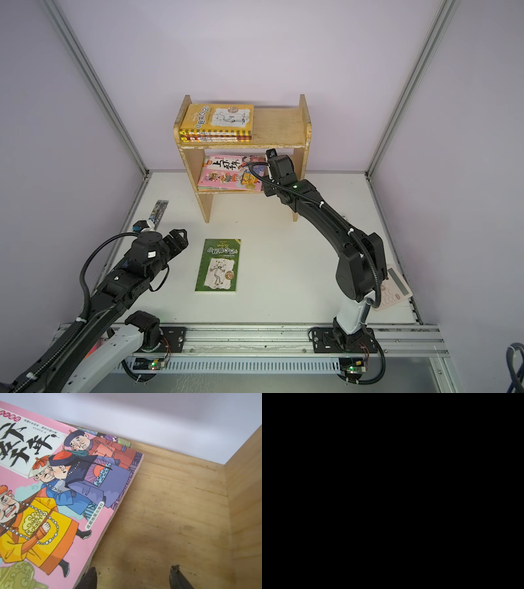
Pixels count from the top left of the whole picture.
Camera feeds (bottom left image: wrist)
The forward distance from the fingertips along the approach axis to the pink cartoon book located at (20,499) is 5.6 cm.
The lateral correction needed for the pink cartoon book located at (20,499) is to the left.
